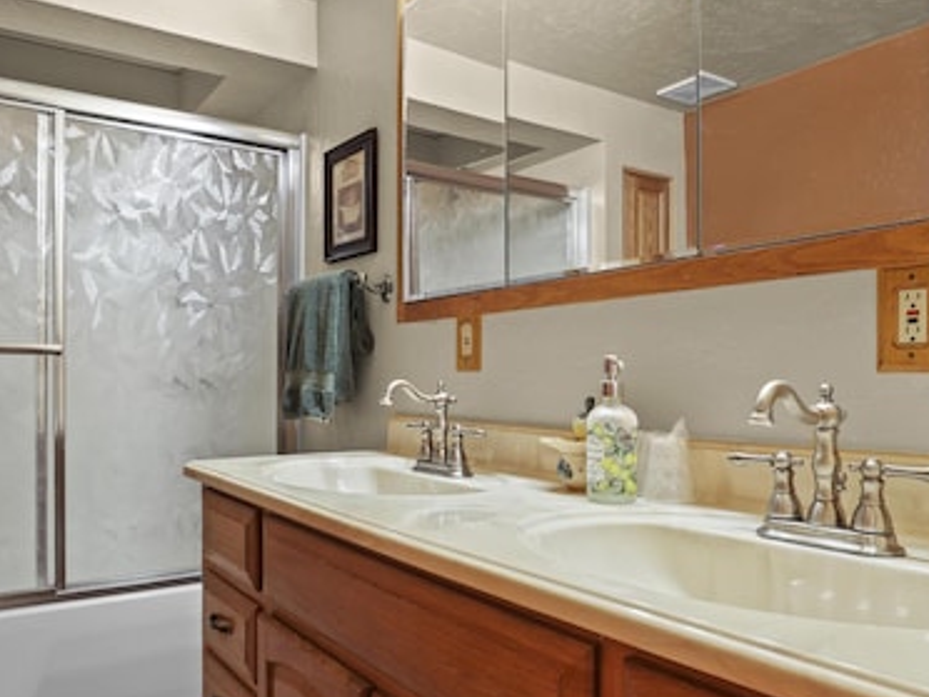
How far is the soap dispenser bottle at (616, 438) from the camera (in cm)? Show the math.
Endpoints: (612, 354), (612, 503)
True size ≈ 22.9 cm
Size in pixels = 503 − 354 = 149 px
Focal length ≈ 740 px
Depth = focal length × true size ÷ size in pixels = 740 × 22.9 ÷ 149 = 113.7 cm
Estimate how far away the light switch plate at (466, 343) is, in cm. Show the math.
Endpoints: (468, 314), (468, 372)
True size ≈ 13.2 cm
Size in pixels = 372 − 314 = 58 px
Depth = focal length × true size ÷ size in pixels = 740 × 13.2 ÷ 58 = 168.4 cm
